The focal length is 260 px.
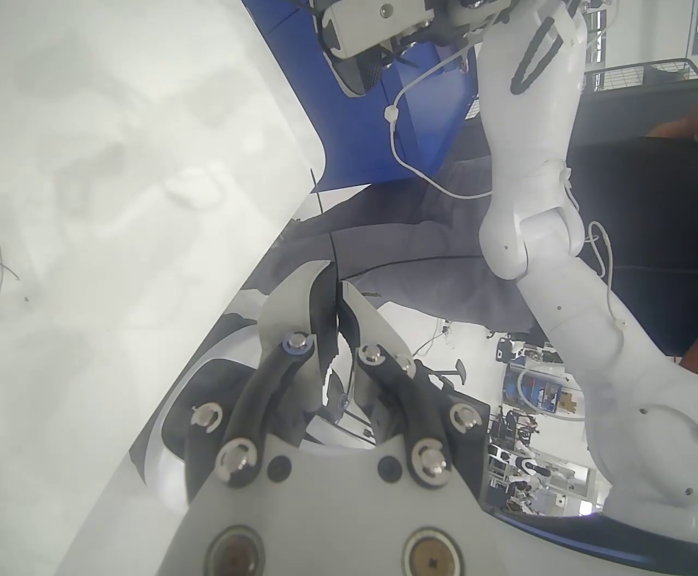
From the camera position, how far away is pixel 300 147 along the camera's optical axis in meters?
0.43

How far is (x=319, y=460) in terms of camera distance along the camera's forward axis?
0.06m

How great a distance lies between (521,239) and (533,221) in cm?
2.5

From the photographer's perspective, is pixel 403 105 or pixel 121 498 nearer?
pixel 403 105

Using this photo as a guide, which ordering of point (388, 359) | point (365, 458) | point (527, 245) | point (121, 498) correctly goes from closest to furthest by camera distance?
1. point (365, 458)
2. point (388, 359)
3. point (527, 245)
4. point (121, 498)

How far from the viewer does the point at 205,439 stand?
0.222 ft

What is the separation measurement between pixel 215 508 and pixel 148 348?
1.036 feet

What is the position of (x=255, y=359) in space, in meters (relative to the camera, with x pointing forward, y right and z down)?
(0.776, -0.250, 0.214)

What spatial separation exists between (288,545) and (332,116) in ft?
1.84

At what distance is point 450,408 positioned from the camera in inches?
2.99

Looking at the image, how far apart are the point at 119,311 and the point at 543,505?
4693 millimetres

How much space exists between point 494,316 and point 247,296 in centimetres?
85.0

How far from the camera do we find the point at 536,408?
3565 millimetres

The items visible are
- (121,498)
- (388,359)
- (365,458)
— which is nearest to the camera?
(365,458)

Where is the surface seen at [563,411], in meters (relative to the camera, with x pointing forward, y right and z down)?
(3.434, 3.111, 1.716)

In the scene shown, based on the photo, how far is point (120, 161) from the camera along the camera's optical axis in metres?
0.26

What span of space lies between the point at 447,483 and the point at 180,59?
43.5 centimetres

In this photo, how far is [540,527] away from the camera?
22.1 centimetres

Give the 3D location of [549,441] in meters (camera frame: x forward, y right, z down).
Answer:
(3.343, 2.860, 2.076)

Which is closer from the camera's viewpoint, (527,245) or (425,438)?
(425,438)

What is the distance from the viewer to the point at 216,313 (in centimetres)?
35.6

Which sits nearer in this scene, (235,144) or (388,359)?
(388,359)

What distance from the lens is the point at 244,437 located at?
0.06 meters
